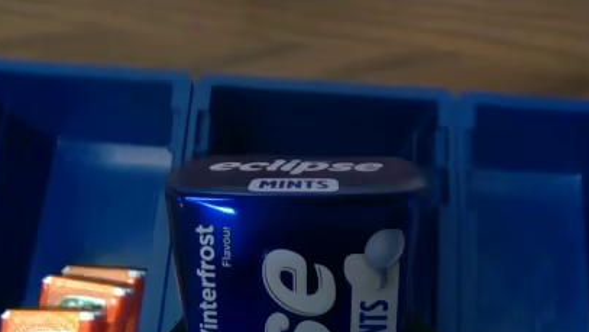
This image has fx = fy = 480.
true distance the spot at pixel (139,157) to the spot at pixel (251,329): 20.2 centimetres
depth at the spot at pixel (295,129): 21.0 centimetres
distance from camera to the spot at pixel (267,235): 6.4 centimetres
